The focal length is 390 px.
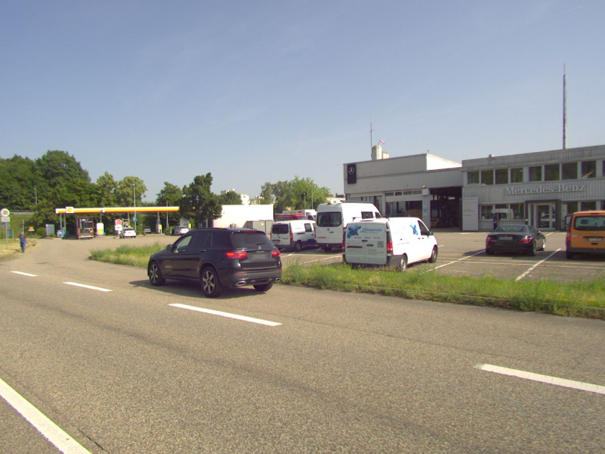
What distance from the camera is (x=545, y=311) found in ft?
25.8

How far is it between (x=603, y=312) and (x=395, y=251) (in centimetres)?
591

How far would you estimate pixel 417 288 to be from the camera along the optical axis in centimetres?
971

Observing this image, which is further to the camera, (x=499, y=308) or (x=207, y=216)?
(x=207, y=216)

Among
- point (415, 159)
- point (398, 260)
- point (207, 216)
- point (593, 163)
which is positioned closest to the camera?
point (398, 260)

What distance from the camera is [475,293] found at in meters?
8.96

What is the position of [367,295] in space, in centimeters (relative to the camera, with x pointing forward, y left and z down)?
(999, -161, 167)

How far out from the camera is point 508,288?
9190 mm

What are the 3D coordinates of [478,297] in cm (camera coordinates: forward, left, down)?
(867, -372, 146)

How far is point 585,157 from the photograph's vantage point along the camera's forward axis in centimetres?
3315

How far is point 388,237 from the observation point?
499 inches

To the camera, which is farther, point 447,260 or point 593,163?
point 593,163

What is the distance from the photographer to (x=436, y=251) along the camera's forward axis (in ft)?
52.9

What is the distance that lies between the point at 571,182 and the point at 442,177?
12533 millimetres

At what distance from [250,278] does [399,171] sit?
41537mm

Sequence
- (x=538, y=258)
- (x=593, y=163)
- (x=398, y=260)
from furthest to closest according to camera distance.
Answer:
(x=593, y=163) > (x=538, y=258) > (x=398, y=260)

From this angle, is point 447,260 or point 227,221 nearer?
point 447,260

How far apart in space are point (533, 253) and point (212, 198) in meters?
52.4

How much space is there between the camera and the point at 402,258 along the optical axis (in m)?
13.0

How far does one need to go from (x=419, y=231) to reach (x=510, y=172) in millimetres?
26260

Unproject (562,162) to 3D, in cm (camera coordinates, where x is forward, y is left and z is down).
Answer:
(3390, -2115, -510)

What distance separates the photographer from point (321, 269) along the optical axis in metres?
11.2

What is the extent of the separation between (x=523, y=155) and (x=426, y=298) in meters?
31.9
